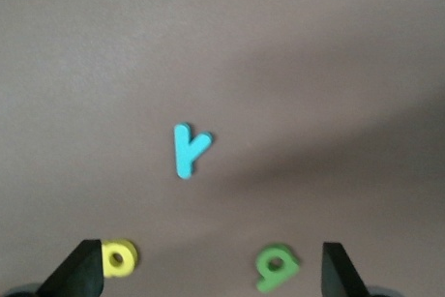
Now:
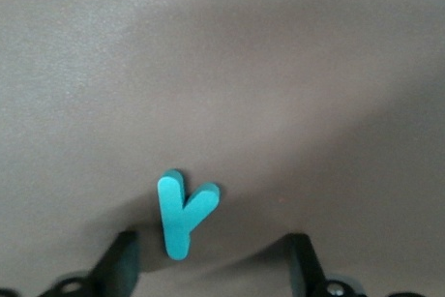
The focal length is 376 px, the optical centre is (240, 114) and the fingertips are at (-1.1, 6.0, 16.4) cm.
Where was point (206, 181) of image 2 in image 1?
[205, 130]
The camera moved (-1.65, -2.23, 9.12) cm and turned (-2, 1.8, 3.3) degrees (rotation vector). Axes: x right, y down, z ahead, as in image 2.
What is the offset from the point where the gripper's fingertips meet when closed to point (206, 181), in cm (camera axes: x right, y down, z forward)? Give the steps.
In image 1: (205, 130)
Lens distortion: small
Without the rotation = (205, 130) rotated by (2, -1.8, -3.3) degrees = (194, 119)
Shift in y = 119 - 181 = -62 px
Pixels from centre = 119 - 114 = 5 px
Depth = (focal length × move down - pixels from centre × move ahead) / shift = (376 × (-2.23) - 5 × 9.12) / (-62) = (-838.48 - 45.6) / (-62) = -884.08 / (-62) = 14.3 cm
Right of the camera = (x - centre x) × depth / focal length = (206 - 240) × 14.3 / 376 = -1.3 cm
Down from the camera = (y - centre y) × depth / focal length = (181 - 114) × 14.3 / 376 = 2.5 cm
Offset = (right, down, depth) - fingertips = (-1.3, 2.5, 14.3) - (-1.1, 6.0, 16.4) = (-0.2, -3.5, -2.1) cm
Would the fingertips close on that exact spot? no
